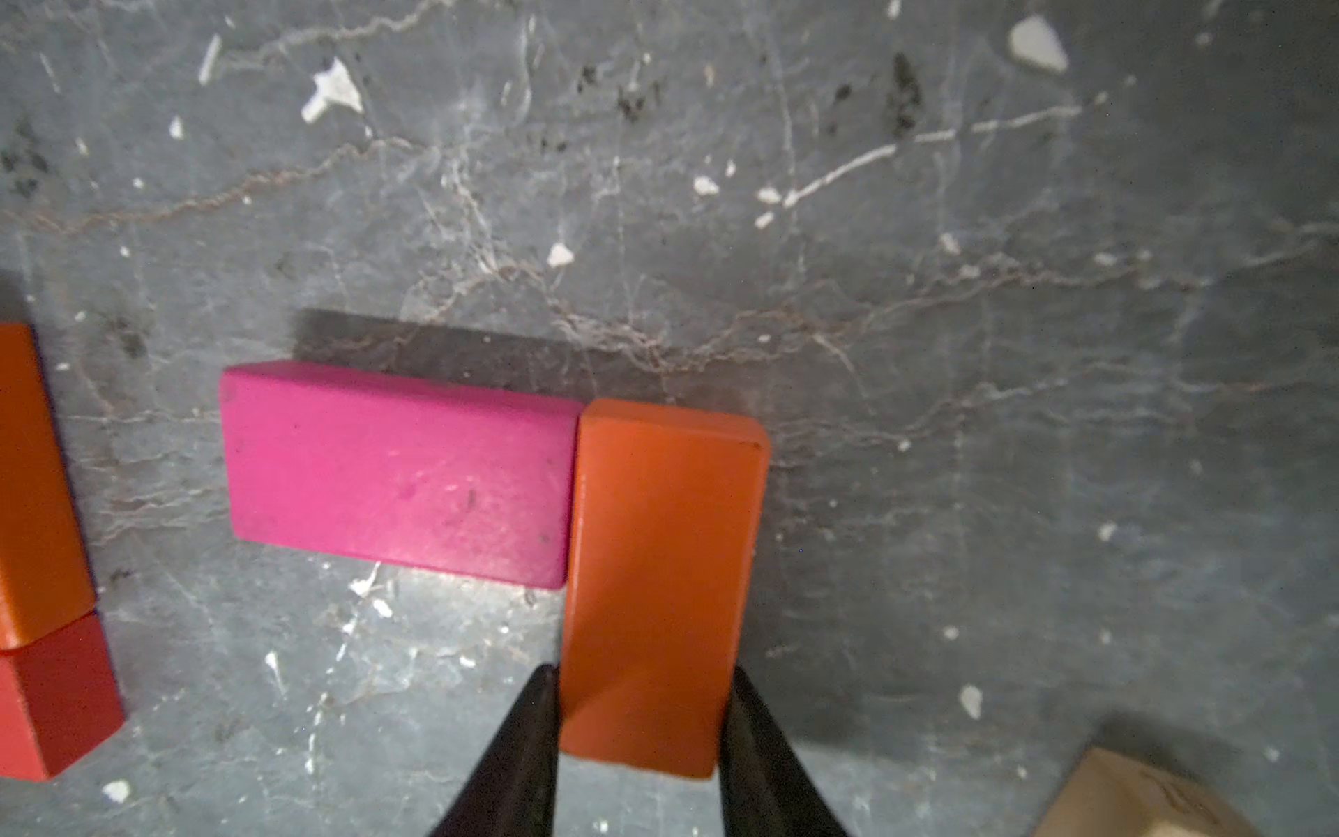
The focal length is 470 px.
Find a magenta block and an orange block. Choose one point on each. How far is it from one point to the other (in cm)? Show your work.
Magenta block: pixel (392, 469), depth ≈ 7.8 cm
Orange block: pixel (671, 466), depth ≈ 7.3 cm
Offset across the image ≈ 4.6 cm
Depth offset = 7.8 - 7.3 = 0.5 cm
Distance = √(offset across the image² + depth offset²) = √(4.6² + 0.5²) = 4.6 cm
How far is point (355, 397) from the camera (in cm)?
7.5
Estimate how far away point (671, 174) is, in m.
0.079
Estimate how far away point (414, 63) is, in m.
0.079
